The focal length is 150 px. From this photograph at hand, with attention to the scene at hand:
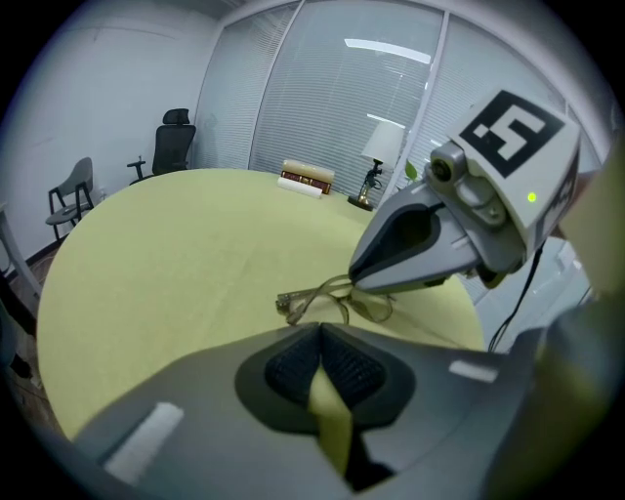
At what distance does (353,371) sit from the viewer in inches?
2.52

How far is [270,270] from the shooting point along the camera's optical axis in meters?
0.162

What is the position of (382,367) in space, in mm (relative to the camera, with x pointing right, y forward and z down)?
(28, 48, 50)

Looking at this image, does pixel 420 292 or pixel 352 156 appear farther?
pixel 352 156

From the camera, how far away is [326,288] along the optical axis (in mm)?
160

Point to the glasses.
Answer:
[333, 298]

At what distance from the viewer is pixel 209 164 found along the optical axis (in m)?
1.270

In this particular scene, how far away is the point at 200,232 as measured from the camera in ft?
0.573

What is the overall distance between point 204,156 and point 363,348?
6.724 ft

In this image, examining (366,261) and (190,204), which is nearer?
(366,261)

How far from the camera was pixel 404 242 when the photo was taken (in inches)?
5.57

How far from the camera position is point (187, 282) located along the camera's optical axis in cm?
11.2

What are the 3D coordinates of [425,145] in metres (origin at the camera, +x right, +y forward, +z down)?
(0.611, 0.604, -0.579)

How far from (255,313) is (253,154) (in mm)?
1316

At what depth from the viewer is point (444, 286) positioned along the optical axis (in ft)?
0.860

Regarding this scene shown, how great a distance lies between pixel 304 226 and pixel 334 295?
16.5 centimetres

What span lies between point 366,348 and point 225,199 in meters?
0.354

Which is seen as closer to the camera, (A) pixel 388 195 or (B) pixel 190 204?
(B) pixel 190 204
